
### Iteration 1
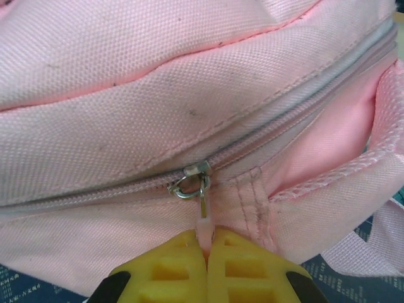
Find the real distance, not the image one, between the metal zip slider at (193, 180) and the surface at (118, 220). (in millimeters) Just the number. 31

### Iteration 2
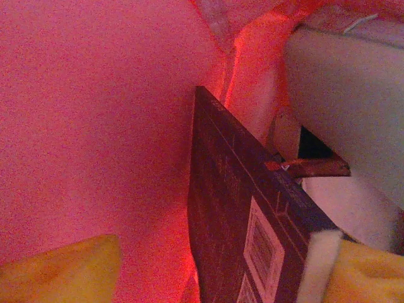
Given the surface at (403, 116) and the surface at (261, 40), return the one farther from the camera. surface at (261, 40)
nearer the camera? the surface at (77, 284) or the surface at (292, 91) surface at (77, 284)
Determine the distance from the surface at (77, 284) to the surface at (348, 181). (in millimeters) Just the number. 154
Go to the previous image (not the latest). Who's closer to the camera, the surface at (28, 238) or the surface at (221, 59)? surface at (221, 59)

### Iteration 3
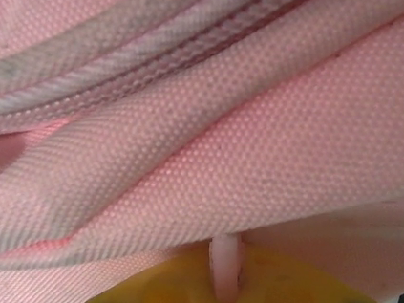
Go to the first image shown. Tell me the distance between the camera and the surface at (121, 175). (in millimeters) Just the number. 72
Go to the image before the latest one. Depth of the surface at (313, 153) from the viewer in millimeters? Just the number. 178
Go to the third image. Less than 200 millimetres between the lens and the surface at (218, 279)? yep
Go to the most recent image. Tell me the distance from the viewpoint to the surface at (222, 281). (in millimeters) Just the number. 73
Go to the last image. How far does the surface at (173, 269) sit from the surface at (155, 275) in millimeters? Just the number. 4
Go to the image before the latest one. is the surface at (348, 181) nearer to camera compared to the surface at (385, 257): nope
